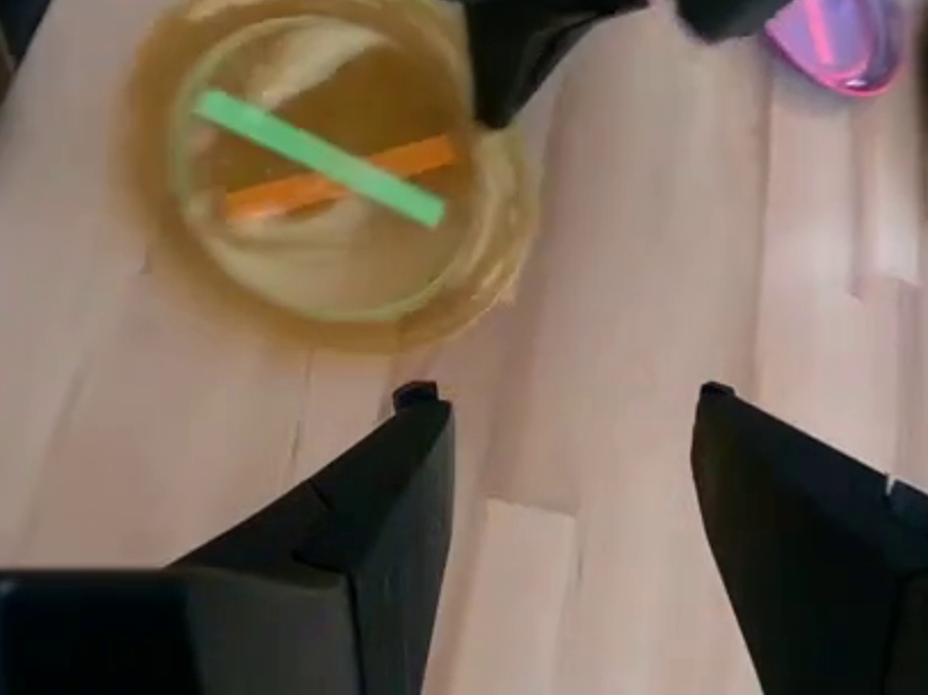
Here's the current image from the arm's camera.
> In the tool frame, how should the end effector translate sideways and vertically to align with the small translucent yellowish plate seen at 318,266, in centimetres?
Left by 8.3 cm and down by 3.3 cm.
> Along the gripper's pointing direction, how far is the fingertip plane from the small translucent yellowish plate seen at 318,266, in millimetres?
166 mm.
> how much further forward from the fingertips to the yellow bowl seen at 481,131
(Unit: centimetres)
23.4 cm.
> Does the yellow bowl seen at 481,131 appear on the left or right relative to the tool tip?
Left.
